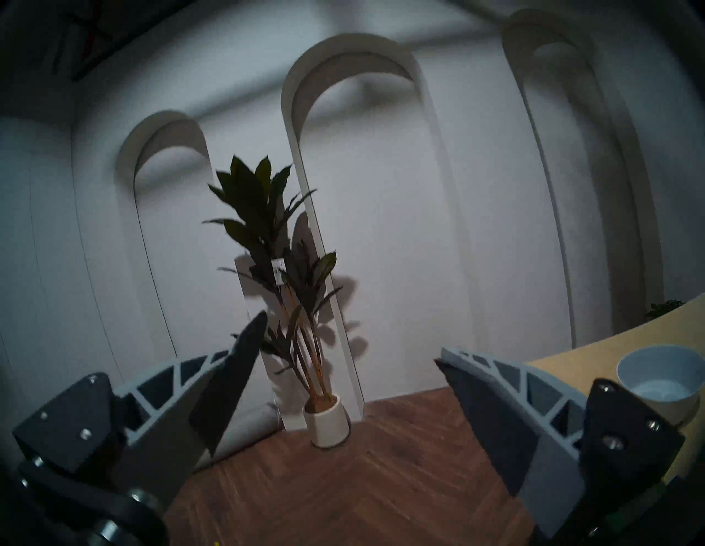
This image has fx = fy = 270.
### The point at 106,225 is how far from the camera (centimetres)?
161 cm

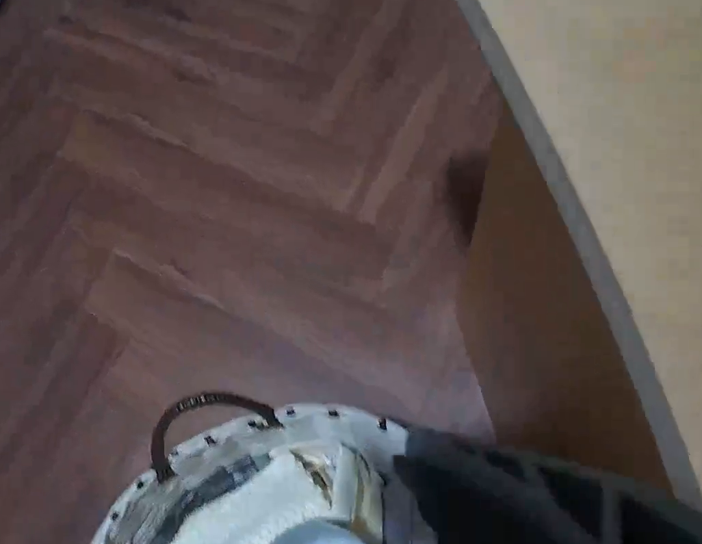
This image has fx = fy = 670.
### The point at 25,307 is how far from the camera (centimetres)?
100 cm

